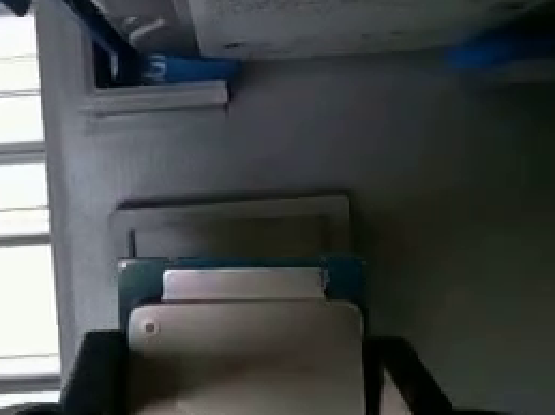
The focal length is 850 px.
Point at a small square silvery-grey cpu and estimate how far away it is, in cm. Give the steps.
Pixel: (247, 388)
Edges: (131, 409), (362, 403)
Size in the image = sqrt((362 - 131)**2 + (409 - 403)**2) = 231 px
Real size ~ 3.8 cm
Distance from the camera = focal length * real size / size in the image = 850 * 3.8 / 231 = 14.0 cm
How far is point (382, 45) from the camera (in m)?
0.194
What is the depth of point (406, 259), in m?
0.212
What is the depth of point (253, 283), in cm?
14.3
